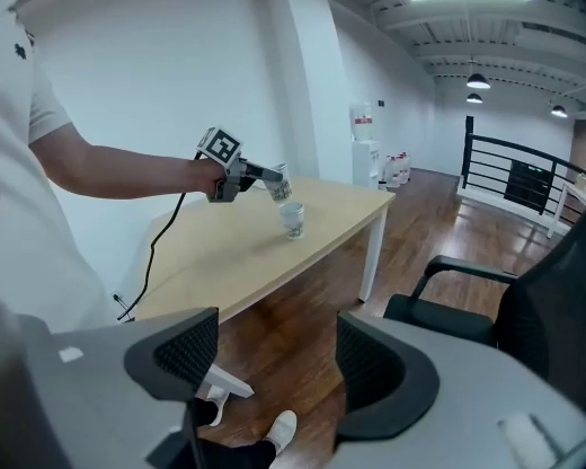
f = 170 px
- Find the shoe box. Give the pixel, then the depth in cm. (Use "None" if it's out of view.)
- None
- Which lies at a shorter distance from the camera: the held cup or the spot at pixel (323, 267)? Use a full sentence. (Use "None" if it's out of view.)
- Of the held cup and the spot at pixel (323, 267), the one in front from the camera's view is the held cup.
